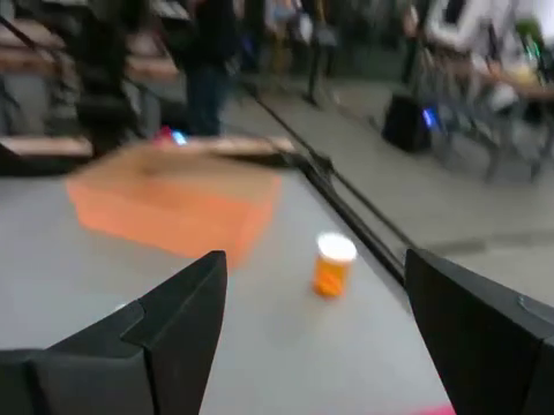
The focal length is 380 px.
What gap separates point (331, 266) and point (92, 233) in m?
0.324

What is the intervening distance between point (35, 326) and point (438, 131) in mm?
3346

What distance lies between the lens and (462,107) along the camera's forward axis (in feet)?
9.855

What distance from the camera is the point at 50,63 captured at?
1396 millimetres

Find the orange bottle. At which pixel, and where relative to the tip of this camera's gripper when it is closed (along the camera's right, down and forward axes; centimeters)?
(334, 265), offset (4.8, 4.5, 29.7)

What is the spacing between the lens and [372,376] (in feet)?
1.084

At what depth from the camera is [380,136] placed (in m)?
3.416

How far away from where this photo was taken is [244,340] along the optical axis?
1.157ft

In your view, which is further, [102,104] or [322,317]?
[102,104]

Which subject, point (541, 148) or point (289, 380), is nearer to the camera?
point (289, 380)

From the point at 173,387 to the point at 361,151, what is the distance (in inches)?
121.22

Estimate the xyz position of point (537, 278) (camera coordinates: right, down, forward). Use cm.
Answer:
(129.4, 35.3, 180.4)

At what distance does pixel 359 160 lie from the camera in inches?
112.07

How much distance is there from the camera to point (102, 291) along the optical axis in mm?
420

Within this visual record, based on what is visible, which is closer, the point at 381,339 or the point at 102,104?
the point at 381,339

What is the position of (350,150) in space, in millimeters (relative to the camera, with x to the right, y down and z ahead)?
(597, -464, 3022)

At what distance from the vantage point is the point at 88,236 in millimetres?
501

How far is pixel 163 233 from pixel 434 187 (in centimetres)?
246.2

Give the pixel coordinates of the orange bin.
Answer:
(181, 208)
